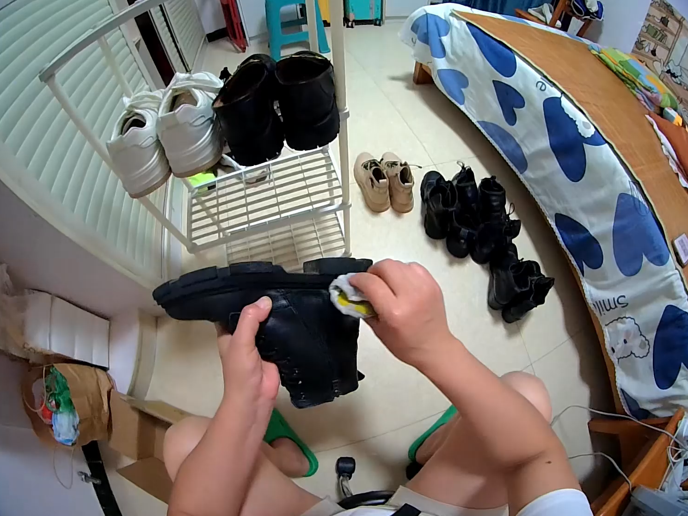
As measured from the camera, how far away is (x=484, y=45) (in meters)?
0.711

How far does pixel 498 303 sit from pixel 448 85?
0.877 meters

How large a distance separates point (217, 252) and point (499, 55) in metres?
1.158

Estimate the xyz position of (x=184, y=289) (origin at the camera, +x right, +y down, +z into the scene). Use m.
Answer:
(-0.155, 0.030, 0.245)

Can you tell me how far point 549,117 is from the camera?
2.003 feet

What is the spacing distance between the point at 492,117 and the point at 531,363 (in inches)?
33.09

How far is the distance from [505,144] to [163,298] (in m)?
1.057

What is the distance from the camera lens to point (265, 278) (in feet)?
0.925

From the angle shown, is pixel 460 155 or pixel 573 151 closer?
pixel 573 151

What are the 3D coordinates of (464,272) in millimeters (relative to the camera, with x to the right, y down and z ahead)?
(377, 45, 835)

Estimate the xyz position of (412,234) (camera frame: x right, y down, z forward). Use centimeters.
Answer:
(21.9, -7.6, 89.3)

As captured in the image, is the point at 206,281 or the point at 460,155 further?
the point at 460,155

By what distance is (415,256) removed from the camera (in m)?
0.852

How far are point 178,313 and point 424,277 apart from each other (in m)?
0.262

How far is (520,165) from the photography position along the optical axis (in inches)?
31.57

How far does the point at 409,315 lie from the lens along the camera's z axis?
0.843 ft

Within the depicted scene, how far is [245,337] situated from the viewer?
0.847ft

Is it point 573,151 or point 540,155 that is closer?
point 573,151

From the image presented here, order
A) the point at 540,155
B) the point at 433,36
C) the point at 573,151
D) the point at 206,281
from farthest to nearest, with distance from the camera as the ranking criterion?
the point at 433,36 > the point at 540,155 > the point at 573,151 > the point at 206,281

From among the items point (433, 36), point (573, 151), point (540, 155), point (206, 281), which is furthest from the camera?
point (433, 36)

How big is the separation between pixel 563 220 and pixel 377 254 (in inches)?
24.23

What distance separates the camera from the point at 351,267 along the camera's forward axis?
0.324 m

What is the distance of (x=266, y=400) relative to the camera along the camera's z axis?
26.2 cm
